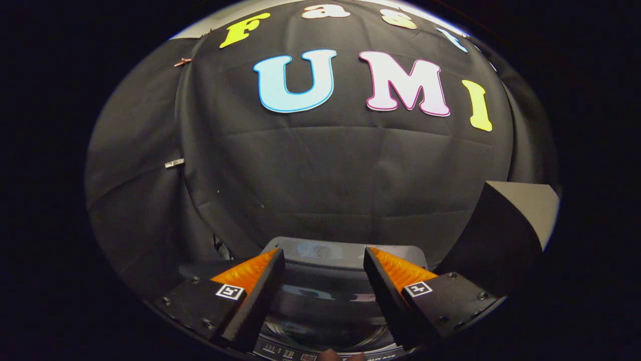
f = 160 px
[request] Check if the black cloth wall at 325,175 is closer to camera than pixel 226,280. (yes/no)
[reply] no
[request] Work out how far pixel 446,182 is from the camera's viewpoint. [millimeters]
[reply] Estimated at 559 millimeters.
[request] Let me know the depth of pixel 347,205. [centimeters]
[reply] It's 64.4 centimeters away.
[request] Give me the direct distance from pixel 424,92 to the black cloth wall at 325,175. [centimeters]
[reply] 54.7 centimeters
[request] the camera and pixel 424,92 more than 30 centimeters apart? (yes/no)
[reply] yes
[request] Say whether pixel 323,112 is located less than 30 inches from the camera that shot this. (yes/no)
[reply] yes
